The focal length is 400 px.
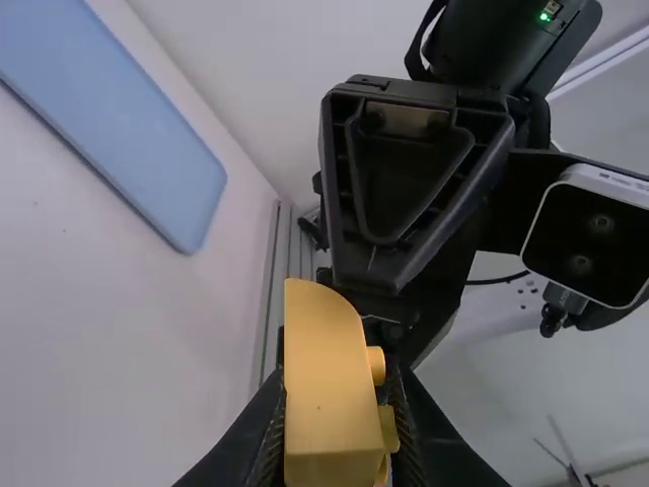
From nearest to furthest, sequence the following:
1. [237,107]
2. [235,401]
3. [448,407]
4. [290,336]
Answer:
[290,336]
[235,401]
[237,107]
[448,407]

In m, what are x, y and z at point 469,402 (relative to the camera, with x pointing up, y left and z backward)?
(-0.444, -0.389, -1.128)

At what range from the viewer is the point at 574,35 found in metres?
0.202

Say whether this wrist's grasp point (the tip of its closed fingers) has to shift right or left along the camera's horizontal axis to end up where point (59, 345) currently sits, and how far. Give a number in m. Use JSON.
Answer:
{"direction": "left", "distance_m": 0.226}

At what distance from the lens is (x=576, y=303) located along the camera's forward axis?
0.557 feet

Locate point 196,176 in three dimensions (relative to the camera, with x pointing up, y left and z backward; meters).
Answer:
(0.115, 0.222, -0.640)

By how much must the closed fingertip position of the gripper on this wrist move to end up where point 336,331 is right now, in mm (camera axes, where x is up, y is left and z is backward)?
(14, 0, -1)

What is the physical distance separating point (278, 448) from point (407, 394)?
2.6 cm

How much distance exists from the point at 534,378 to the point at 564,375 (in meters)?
0.078

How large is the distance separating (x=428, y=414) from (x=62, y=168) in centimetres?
46.7

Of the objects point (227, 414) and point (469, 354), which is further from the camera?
point (469, 354)

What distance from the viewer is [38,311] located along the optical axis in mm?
319

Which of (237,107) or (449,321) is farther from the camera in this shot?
(237,107)

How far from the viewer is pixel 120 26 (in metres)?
0.653

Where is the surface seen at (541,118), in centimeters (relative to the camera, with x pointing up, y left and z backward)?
(7.4, -11.8, -22.4)

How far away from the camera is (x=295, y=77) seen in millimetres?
805

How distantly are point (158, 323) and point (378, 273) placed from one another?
0.399m

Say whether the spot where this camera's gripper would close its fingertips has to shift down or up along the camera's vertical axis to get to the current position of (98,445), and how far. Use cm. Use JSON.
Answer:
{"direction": "down", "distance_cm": 12.4}

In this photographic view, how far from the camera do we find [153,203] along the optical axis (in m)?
0.506

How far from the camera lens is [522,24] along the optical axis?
185mm

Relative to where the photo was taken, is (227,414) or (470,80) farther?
(227,414)

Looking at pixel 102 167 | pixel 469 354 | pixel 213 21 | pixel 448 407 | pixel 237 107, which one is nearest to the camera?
pixel 102 167

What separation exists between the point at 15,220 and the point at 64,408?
165mm

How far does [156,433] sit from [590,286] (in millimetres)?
375

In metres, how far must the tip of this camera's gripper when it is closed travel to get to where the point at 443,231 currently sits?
0.051

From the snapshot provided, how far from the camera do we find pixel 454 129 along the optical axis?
0.130 meters

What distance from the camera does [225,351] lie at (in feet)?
1.685
